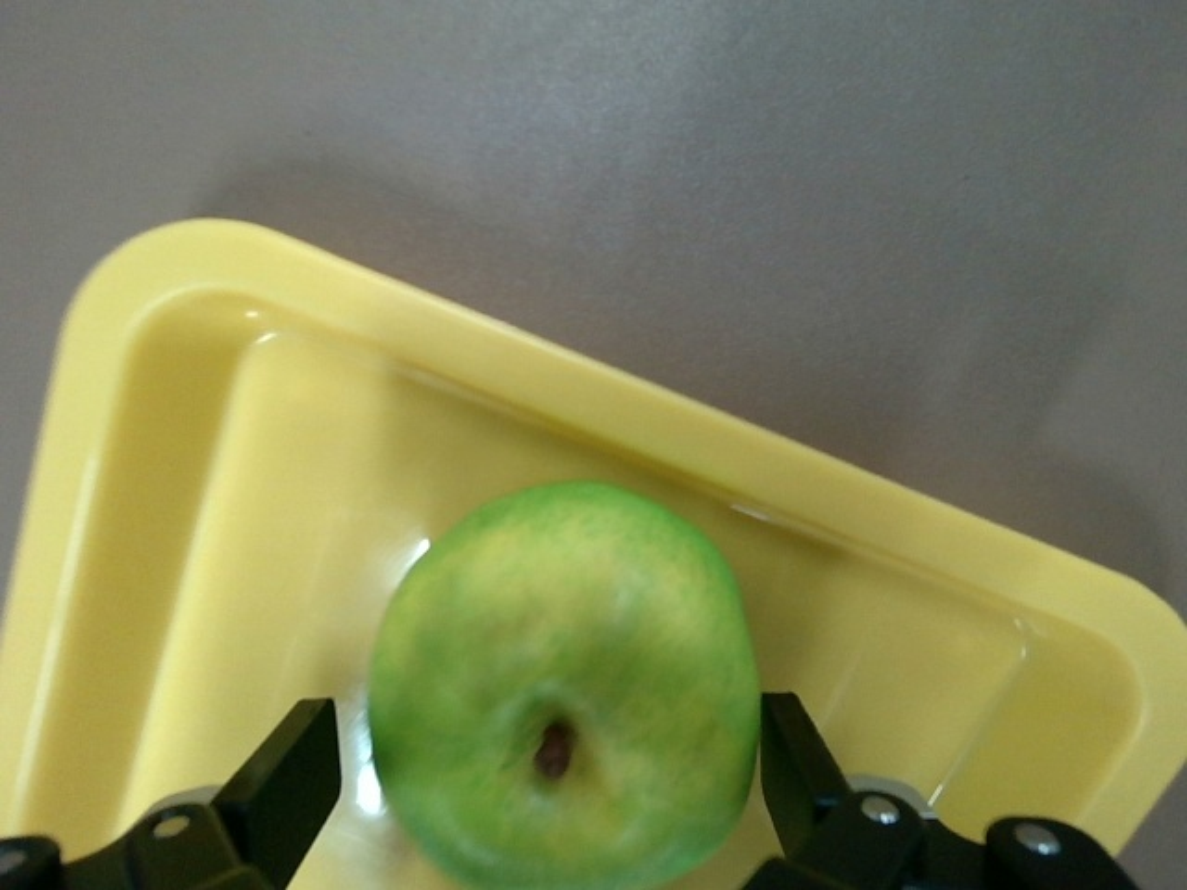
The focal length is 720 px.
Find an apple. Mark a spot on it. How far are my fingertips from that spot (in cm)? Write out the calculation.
Where the fingertips would meet: pixel (550, 709), depth ≈ 16.4 cm
Apple: pixel (562, 694), depth ≈ 12.3 cm
Forward = object depth − fingertip depth = 12.3 − 16.4 = -4.1 cm
Right of the fingertips ≈ 0.5 cm
Down from the fingertips ≈ -1.7 cm
Total distance = √(forward² + right² + down²) = √((-4.1)² + 0.5² + (-1.7)²) = 4.5 cm
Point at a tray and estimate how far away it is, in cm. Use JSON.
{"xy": [273, 416], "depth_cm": 17.6}
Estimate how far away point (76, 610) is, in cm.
16.6
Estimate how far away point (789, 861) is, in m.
0.09
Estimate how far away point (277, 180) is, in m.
0.17
